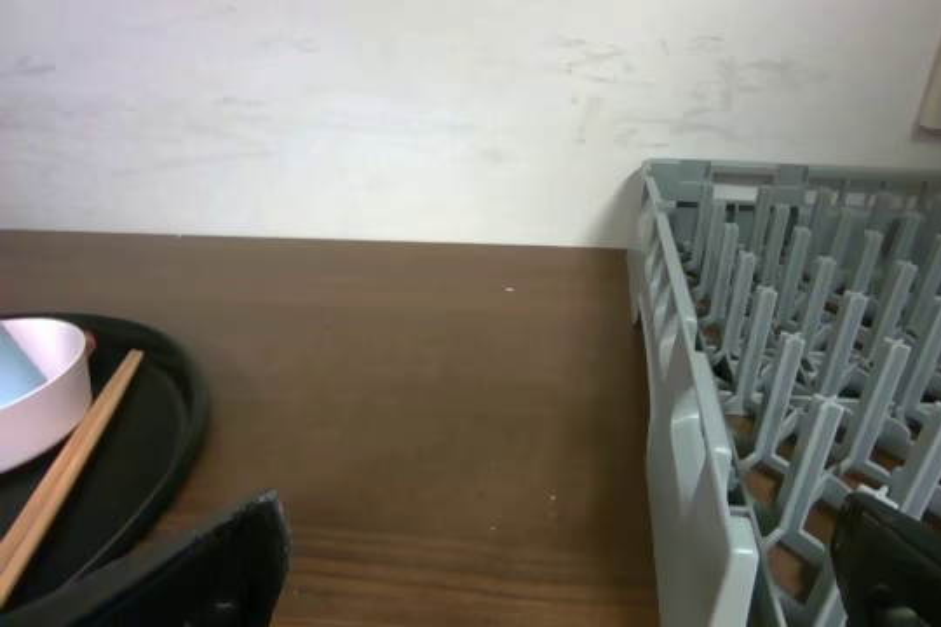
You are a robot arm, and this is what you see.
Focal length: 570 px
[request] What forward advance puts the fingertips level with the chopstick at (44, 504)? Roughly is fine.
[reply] 14 centimeters
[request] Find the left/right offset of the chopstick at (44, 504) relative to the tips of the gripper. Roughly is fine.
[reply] 26 centimeters left
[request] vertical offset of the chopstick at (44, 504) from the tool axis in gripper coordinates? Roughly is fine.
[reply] 14 centimeters down
